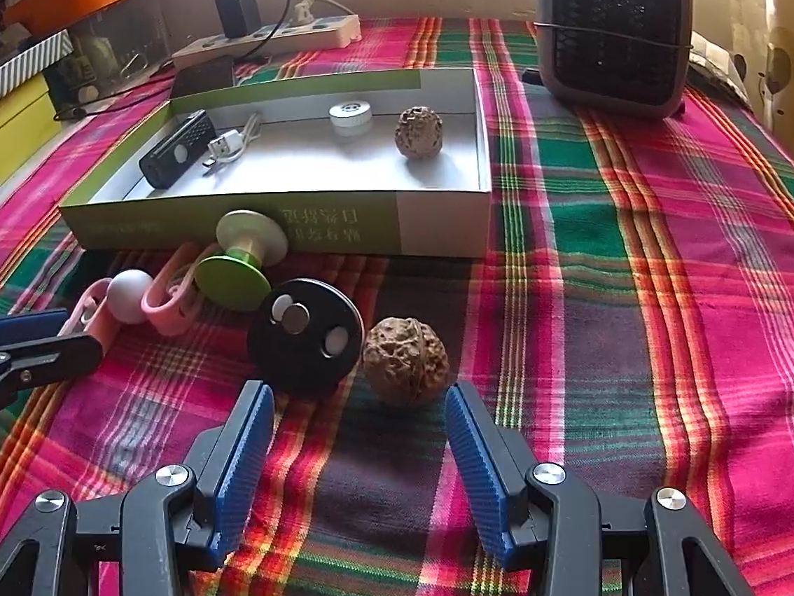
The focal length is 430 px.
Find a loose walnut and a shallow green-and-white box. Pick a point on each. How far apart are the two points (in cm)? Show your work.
Loose walnut: pixel (406, 361), depth ≈ 13.0 cm
Shallow green-and-white box: pixel (429, 227), depth ≈ 17.5 cm
Gap in the image plane ≈ 4.9 cm
Depth gap = 17.5 - 13.0 = 4.5 cm
Straight-line distance = sqrt(gap in the image plane^2 + depth gap^2) = sqrt(4.9^2 + 4.5^2) = 6.7 cm
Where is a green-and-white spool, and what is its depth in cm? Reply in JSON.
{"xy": [244, 262], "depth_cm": 16.2}
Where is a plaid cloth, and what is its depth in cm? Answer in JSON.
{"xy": [674, 304], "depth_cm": 14.8}
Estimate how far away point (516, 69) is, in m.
0.342
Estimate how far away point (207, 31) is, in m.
0.614
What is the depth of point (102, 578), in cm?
10.5
